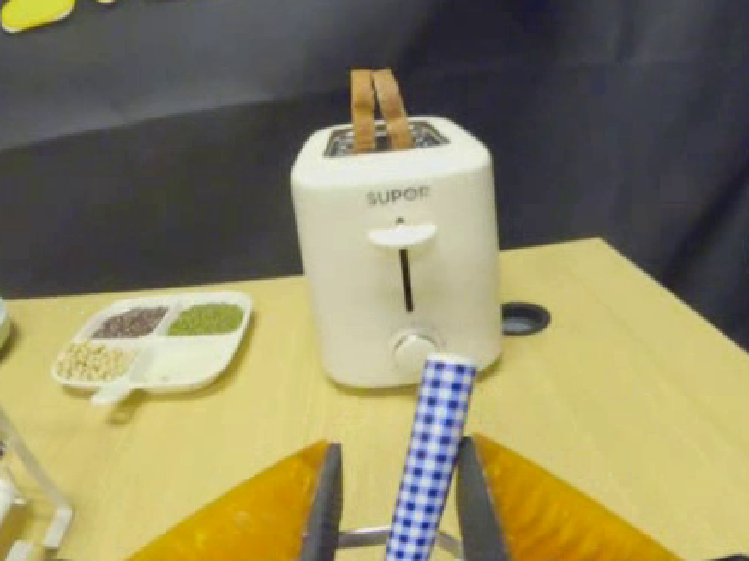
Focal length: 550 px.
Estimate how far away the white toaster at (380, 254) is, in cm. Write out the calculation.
True size ≈ 11.5 cm
Edges: (303, 263), (497, 241)
Size in pixels = sqrt((497 - 303)^2 + (263 - 241)^2) = 195 px
Depth = focal length * true size / size in pixels = 550 * 11.5 / 195 = 32.4 cm
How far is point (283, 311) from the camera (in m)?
0.513
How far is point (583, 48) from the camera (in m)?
0.626
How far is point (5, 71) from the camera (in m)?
0.541
